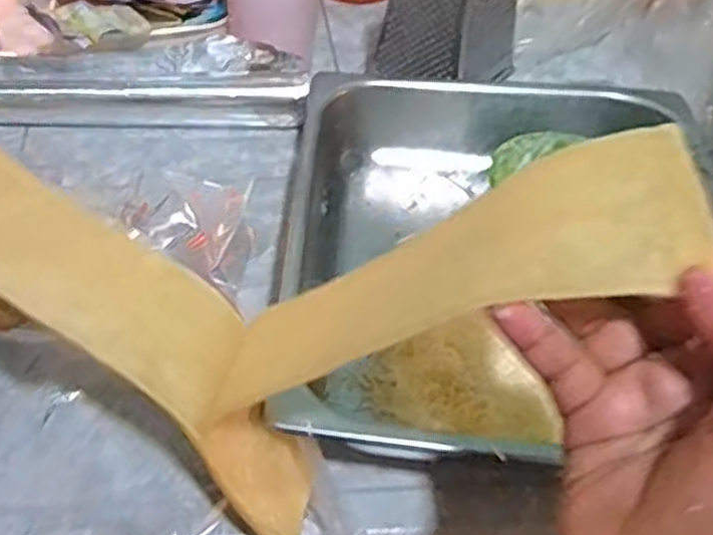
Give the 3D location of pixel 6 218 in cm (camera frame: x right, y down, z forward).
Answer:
(-16.8, -2.3, 35.6)

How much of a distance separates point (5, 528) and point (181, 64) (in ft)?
1.322

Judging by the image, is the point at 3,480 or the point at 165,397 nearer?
the point at 165,397

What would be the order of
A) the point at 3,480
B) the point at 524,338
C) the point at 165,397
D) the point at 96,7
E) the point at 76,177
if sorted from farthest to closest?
the point at 96,7 > the point at 76,177 > the point at 3,480 > the point at 165,397 > the point at 524,338

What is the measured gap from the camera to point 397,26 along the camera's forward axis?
2.115ft

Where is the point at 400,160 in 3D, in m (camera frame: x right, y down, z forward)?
(0.030, -0.081, 0.614)

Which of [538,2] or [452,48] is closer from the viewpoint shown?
[452,48]

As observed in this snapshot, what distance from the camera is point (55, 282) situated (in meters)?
0.345

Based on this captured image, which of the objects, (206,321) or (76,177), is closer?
(206,321)

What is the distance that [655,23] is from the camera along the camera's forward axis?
0.728 m

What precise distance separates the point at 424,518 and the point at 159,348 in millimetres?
173

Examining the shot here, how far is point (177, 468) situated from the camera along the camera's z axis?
43.0 centimetres

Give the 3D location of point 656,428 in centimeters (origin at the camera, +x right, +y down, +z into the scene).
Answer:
(8.9, 4.9, 27.0)

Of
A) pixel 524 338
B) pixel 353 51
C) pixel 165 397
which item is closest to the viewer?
pixel 524 338

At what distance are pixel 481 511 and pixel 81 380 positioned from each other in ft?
0.773

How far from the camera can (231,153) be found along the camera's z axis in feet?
2.082

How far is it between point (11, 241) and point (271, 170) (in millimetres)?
288

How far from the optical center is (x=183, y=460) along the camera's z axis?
0.433 m

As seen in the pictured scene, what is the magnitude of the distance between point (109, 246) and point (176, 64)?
0.323 m

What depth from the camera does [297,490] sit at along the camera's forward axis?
1.316 feet

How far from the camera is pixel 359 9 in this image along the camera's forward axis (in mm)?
801

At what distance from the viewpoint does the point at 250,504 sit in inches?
14.54

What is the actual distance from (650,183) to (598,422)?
7.9 cm
